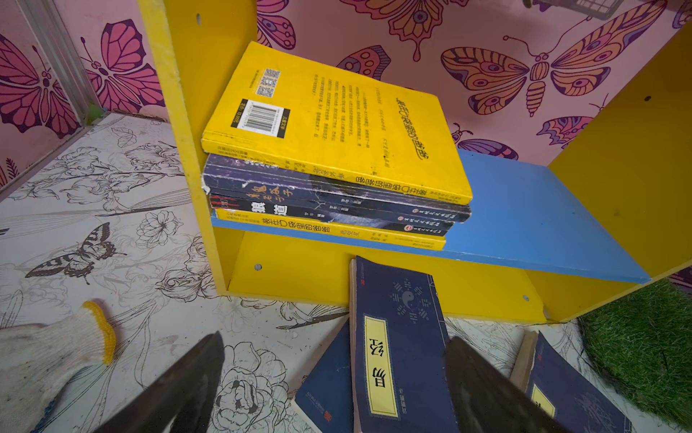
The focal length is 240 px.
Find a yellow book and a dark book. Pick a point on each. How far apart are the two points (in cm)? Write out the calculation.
Yellow book: at (306, 116), depth: about 19.7 cm
Dark book: at (229, 173), depth: about 16.4 cm
Difference in the image plane: about 6.8 cm
Depth difference = 19.7 - 16.4 = 3.3 cm
Total distance = sqrt(difference in the image plane^2 + depth difference^2) = sqrt(6.8^2 + 3.3^2) = 7.6 cm
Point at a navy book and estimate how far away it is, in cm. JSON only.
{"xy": [323, 400], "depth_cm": 24.4}
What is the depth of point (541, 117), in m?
0.555
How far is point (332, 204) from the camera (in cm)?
19.1
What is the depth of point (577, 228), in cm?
31.8
